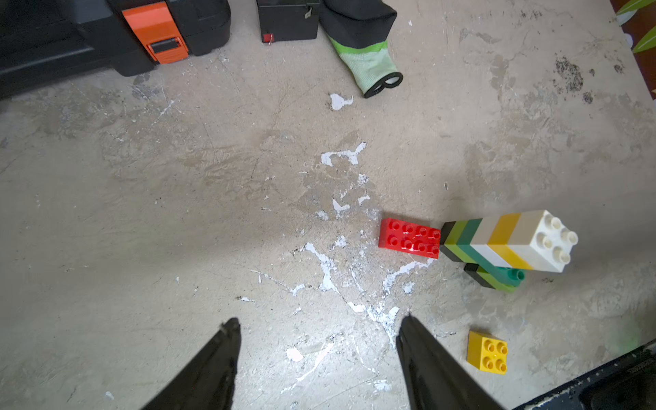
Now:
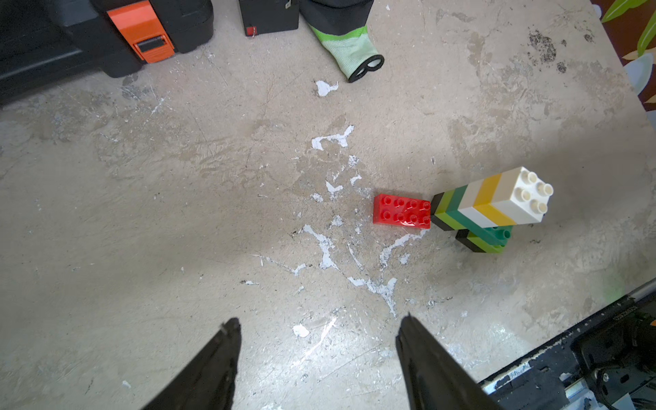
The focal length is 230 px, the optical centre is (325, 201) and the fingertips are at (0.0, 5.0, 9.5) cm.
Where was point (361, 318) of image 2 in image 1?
[358, 347]
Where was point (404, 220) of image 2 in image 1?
[411, 247]
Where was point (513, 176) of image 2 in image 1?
[535, 219]
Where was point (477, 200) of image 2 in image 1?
[493, 238]
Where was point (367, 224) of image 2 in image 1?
[372, 248]
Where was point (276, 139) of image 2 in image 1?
[285, 151]
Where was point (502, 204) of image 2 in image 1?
[521, 248]
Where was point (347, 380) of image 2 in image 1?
out of view
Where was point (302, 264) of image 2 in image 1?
[302, 284]
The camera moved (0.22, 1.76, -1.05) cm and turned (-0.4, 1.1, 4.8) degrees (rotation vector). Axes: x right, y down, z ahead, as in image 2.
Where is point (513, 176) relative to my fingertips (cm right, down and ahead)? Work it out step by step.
Same point in image 1: (535, 219)
Lens distortion: small, but non-square pixels can throw off triangulation
Estimated depth ≈ 19.2 cm
Right of the camera ≈ 15.8 cm
Down from the camera ≈ -1.9 cm
From the fingertips = (right, down, depth) − fingertips = (15.8, -1.9, 19.2) − (0.0, 5.0, 9.5) = (15.8, -6.9, 9.7) cm
Is that point where the fingertips would close? no
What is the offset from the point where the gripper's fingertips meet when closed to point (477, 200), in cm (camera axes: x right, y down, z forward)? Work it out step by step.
Same point in image 1: (493, 238)
Lens distortion: small, but non-square pixels can throw off triangulation
Estimated depth ≈ 21.6 cm
Right of the camera = (x − centre x) × depth / focal length = (477 − 325) × 21.6 / 230 = 14.3 cm
Down from the camera = (y − centre y) × depth / focal length = (200 − 201) × 21.6 / 230 = -0.1 cm
From the fingertips = (right, down, depth) − fingertips = (14.3, -0.1, 21.6) − (0.0, 5.0, 9.5) = (14.3, -5.1, 12.1) cm
Is that point where the fingertips would close? no
